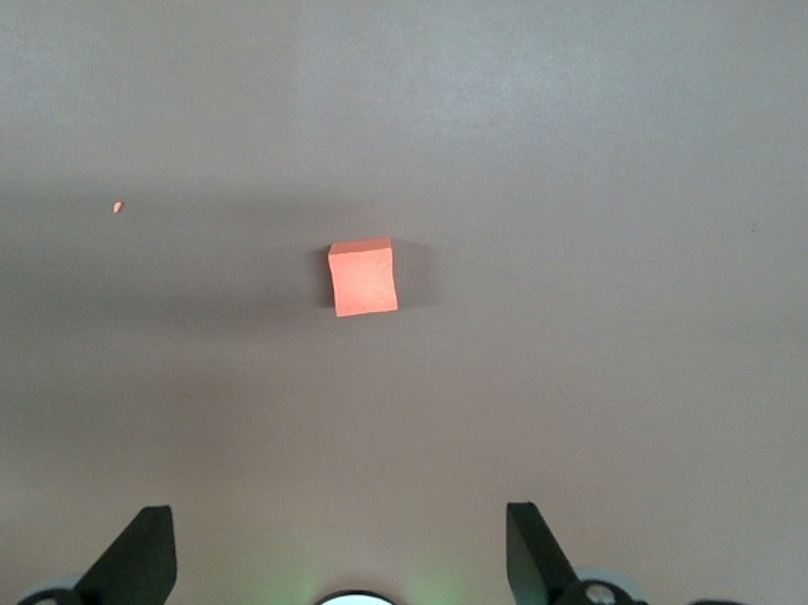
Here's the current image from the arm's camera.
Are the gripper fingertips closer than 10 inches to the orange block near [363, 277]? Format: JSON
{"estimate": false}
